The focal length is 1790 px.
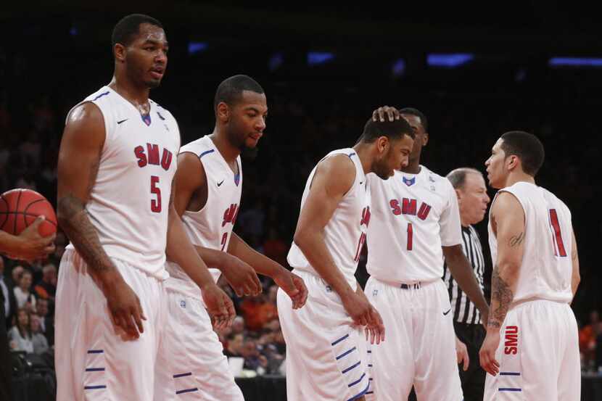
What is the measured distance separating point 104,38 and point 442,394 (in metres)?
28.2

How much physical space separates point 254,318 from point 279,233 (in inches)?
293

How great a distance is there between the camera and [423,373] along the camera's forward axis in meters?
12.9

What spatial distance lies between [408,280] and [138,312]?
5383 millimetres

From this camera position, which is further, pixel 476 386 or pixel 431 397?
pixel 476 386

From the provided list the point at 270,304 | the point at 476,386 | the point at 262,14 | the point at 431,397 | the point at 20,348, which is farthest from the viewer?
the point at 262,14

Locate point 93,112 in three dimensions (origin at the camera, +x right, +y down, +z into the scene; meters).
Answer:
(-0.96, -0.41, 8.30)

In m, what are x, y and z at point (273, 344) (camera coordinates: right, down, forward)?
(-0.36, 1.92, 23.89)

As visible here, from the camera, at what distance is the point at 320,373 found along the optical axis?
11211mm

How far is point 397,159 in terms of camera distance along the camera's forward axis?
12211 millimetres

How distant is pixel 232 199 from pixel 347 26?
29.7 meters

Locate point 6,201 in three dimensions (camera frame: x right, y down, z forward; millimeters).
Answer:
(-1411, 3, 8562)

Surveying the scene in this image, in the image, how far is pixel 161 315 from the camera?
8.65 meters

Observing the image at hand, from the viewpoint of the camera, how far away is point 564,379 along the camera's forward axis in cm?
1187

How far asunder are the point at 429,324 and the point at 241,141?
9.02ft

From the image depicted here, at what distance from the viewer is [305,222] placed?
446 inches

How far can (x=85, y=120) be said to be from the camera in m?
8.22

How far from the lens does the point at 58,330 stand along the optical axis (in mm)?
8289

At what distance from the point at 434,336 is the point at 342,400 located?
81.0 inches

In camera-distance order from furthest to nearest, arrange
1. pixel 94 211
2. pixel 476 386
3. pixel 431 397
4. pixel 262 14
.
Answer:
pixel 262 14, pixel 476 386, pixel 431 397, pixel 94 211

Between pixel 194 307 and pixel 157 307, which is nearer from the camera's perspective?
pixel 157 307

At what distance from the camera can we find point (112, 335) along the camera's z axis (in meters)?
8.07

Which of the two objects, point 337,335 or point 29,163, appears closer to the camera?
point 337,335
